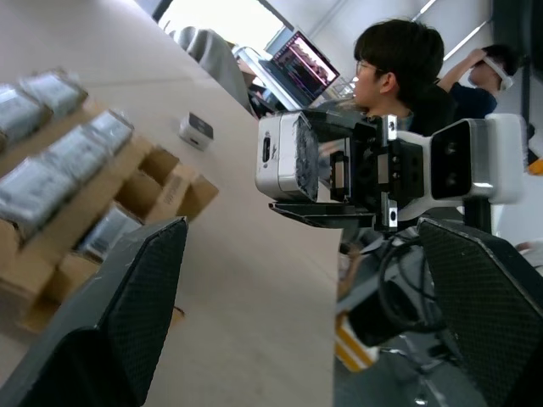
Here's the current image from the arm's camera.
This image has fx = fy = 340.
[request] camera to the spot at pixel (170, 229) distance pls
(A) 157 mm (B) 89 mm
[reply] B
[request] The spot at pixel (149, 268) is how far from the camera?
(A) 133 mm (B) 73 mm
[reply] B
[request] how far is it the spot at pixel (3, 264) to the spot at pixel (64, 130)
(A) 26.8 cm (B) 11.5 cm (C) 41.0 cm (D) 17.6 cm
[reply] B
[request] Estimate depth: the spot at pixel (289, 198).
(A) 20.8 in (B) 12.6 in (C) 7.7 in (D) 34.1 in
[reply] C
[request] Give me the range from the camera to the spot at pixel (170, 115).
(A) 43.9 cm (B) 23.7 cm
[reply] A
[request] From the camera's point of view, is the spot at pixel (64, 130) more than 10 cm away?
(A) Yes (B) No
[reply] A
